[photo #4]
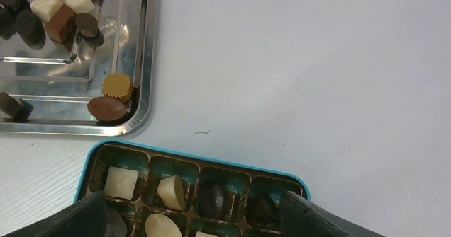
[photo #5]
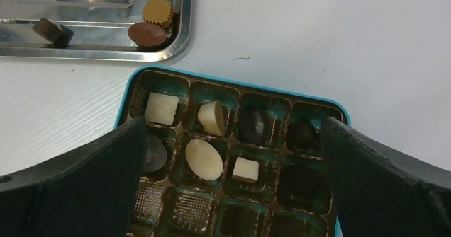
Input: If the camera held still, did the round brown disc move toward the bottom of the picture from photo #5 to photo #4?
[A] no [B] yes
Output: [B]
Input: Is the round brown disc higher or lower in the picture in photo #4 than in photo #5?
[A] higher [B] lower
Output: [B]
